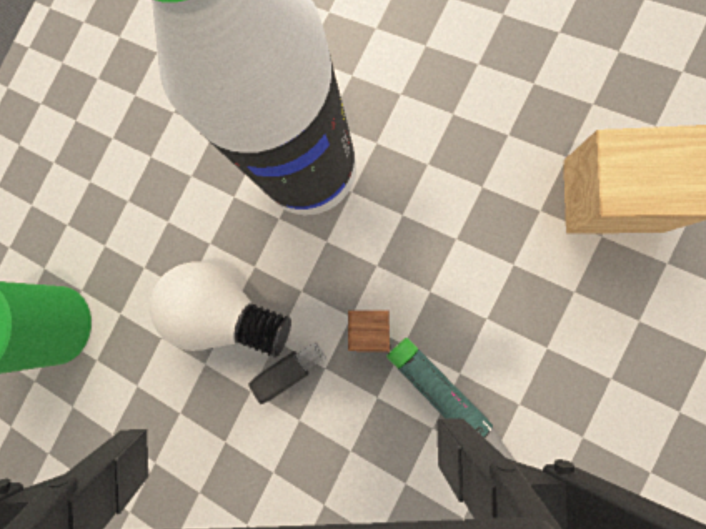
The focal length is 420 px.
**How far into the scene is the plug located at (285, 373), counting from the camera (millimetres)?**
Approximately 256 mm

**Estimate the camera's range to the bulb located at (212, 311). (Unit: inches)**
Approximately 9.0 in

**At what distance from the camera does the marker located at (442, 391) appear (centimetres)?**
Approximately 24.1 cm

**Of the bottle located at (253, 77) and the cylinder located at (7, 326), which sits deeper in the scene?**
The cylinder

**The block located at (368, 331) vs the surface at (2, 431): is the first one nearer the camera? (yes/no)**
Yes

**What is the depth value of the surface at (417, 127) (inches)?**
Approximately 11.0 in

